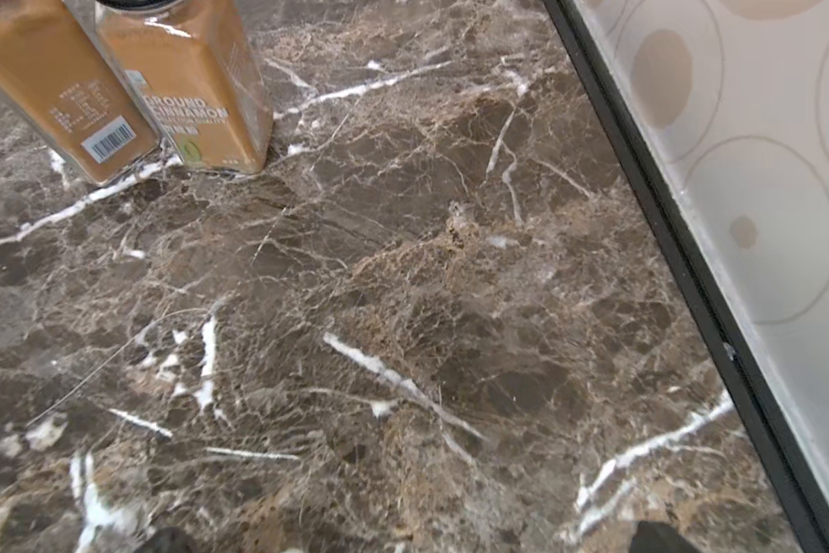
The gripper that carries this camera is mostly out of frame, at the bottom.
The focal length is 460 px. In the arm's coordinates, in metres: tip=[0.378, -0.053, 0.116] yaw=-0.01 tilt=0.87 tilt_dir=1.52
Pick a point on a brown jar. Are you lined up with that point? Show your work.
Brown jar: at (168, 22)
Spot straight below the gripper: (402, 525)
Error right in the picture ≈ -0.091 m
Error up in the picture ≈ 0.154 m
Picture right, in the arm's axes = (cos(yaw), sin(yaw)) = (cos(-0.01), sin(-0.01)) = (1.000, -0.010)
Picture up, in the arm's axes = (-sin(yaw), cos(yaw)) = (0.010, 1.000)
Move = error right * picture right + error up * picture up = -0.091 * (1.000, -0.010) + 0.154 * (0.010, 1.000) = (-0.089, 0.155) m
Goal = tip + move = (0.378, -0.053) + (-0.089, 0.155) = (0.289, 0.102) m
Length of the move = sqrt((-0.089)^2 + 0.155^2) = 0.179 m
Lined up (within 0.02 m)? 0.179 >= 0.02, so no
